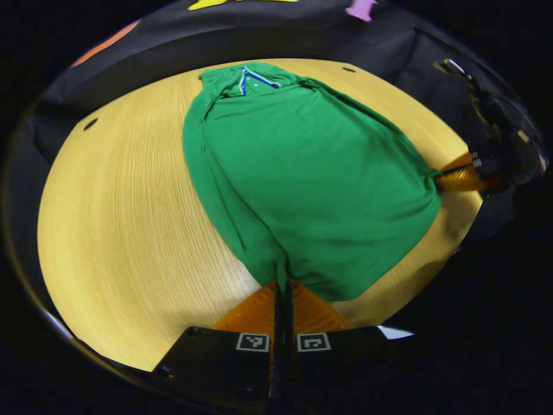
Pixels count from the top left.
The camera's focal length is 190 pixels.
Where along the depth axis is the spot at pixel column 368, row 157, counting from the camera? Around 21.3 centimetres.
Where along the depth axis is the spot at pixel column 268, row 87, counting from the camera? Around 28.0 centimetres.
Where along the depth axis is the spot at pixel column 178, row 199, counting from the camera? Around 17.8 centimetres.
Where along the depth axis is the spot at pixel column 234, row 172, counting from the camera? Around 19.1 centimetres.
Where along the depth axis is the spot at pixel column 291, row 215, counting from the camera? Around 17.2 centimetres.
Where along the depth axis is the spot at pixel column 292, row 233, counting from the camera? Around 16.4 centimetres.
